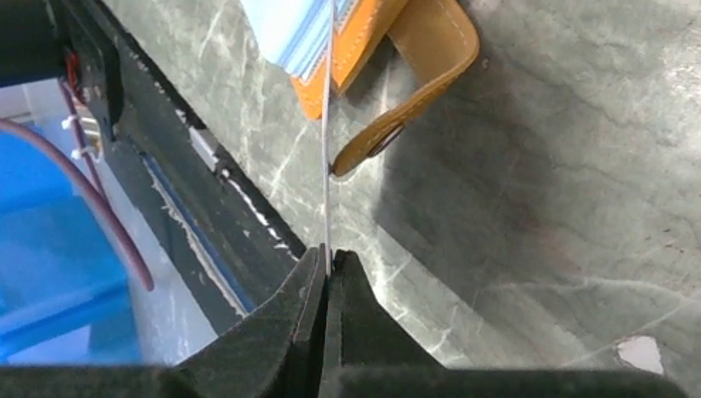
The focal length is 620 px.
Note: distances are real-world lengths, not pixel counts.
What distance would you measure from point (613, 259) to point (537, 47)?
0.149 ft

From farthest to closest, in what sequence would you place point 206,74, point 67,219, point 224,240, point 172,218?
point 67,219 > point 172,218 > point 224,240 > point 206,74

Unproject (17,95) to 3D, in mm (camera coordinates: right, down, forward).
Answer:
(-361, -112, 664)

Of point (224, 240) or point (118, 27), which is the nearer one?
point (224, 240)

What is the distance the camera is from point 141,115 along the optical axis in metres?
0.368

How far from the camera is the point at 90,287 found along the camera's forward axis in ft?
1.688

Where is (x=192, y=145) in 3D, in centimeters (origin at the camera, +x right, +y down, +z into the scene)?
(-8.0, -2.7, 31.0)

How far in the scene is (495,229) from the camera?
5.86 inches

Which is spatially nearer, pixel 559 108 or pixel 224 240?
pixel 559 108

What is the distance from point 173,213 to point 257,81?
0.145 meters

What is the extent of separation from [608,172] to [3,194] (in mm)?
599

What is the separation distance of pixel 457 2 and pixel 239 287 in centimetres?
20.3

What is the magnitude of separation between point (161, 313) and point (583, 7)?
40.9cm

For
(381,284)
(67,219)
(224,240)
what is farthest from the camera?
(67,219)

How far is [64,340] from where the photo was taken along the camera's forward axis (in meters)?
0.522

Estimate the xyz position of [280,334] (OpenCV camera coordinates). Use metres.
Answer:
(-0.010, 0.020, 0.091)

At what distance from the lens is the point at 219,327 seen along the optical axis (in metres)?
0.341

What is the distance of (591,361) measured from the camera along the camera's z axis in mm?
137

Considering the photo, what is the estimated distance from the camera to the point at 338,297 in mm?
108

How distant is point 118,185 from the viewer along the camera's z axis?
45.4 cm

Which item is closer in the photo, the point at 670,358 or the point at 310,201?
the point at 670,358

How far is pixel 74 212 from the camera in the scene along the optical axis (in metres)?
0.576

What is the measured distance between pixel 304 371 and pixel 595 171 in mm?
75
